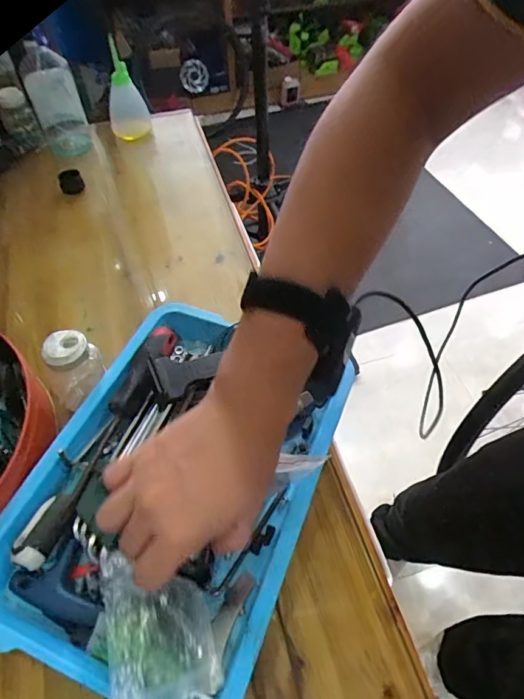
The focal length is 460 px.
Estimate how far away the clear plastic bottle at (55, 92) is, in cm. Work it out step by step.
Edges: (33, 41), (79, 155)
Physical size ≈ 18.5 cm
Size in pixels = √((79 − 33)² + (155 − 41)²) = 123 px
Depth = focal length × physical size / size in pixels = 460 × 18.5 / 123 = 69.2 cm
